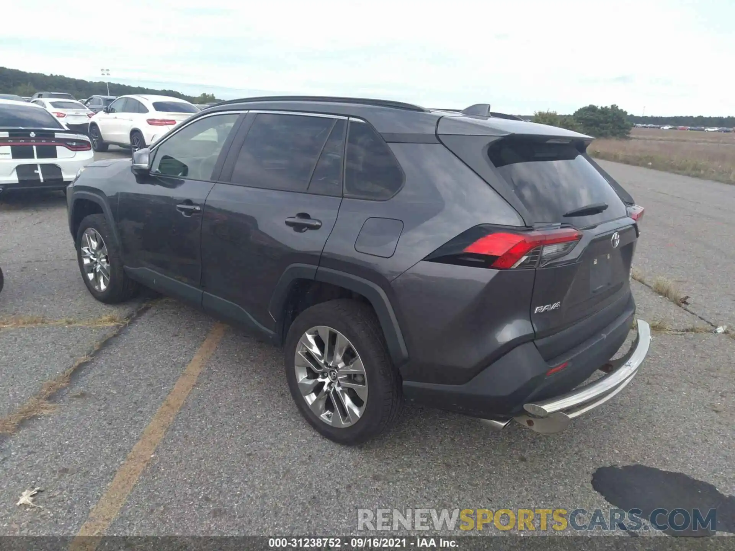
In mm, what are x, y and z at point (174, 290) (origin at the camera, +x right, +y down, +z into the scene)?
(-1463, 112, 4043)

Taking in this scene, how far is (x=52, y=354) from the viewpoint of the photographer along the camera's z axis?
3.93m

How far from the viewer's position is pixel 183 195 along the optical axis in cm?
383

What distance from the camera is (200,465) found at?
9.33 ft

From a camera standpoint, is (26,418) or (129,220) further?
(129,220)

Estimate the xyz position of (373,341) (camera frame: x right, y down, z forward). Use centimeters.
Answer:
(3, 35, 277)

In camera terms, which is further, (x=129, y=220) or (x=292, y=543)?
(x=129, y=220)

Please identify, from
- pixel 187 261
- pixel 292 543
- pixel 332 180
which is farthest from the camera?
pixel 187 261

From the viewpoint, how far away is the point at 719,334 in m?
4.86

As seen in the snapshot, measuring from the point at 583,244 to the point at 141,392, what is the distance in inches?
112

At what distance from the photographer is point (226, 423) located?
323cm

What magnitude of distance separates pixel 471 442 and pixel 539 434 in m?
0.44

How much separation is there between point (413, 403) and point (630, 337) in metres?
2.50

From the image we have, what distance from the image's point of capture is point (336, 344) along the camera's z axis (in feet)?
9.70

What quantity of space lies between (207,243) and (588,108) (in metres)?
54.4

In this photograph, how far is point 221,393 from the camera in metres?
3.56

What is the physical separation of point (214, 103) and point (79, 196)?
159 cm

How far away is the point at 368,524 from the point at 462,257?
1.34 metres

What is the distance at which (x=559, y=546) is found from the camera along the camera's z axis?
2.46 meters

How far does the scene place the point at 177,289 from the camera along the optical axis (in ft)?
13.1

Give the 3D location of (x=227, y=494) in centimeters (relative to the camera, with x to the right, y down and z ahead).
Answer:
(-69, 109, 264)

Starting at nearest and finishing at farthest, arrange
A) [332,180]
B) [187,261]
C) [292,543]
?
[292,543], [332,180], [187,261]
